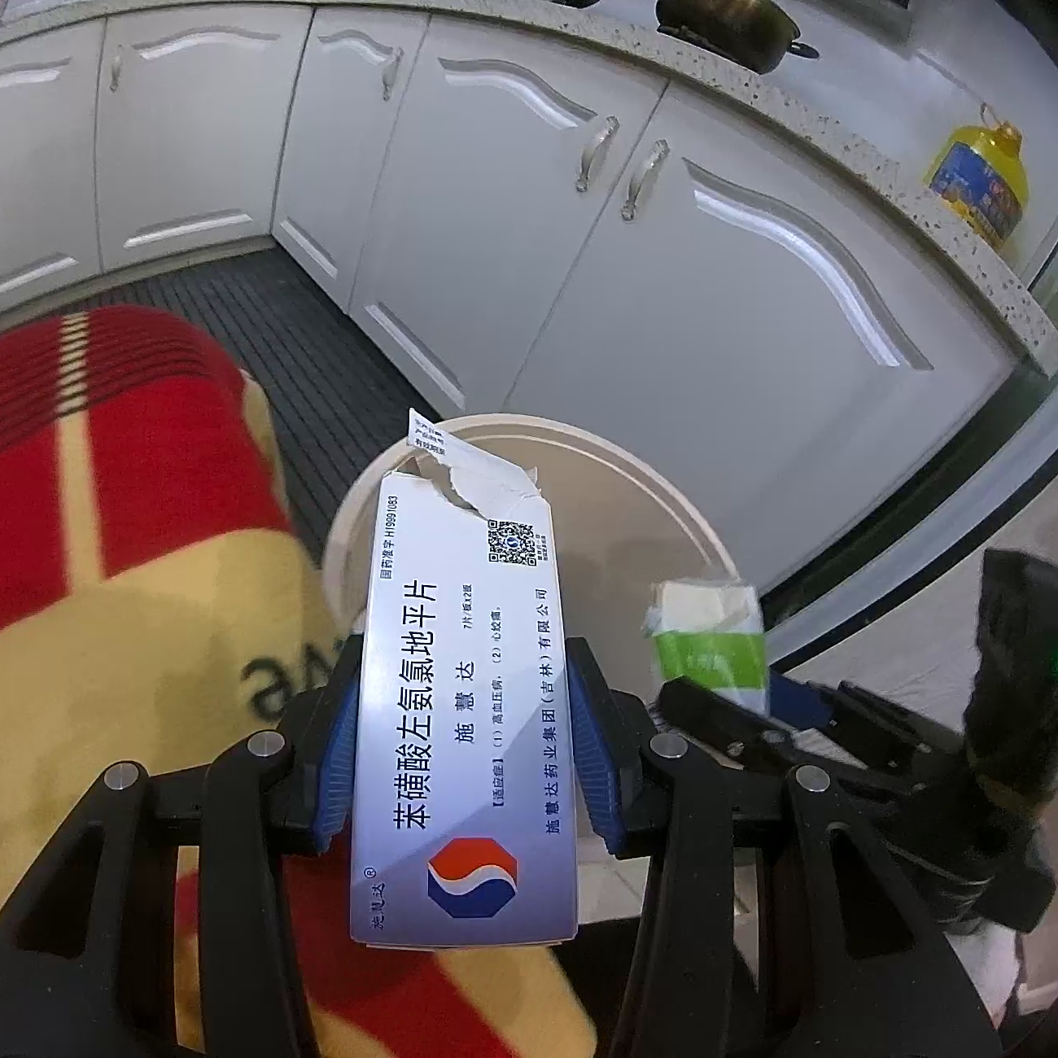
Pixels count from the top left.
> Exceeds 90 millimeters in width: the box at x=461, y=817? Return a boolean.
False
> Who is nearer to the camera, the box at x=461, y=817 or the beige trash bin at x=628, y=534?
The box.
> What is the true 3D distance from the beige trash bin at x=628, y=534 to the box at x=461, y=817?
Roughly 30.4 centimeters.
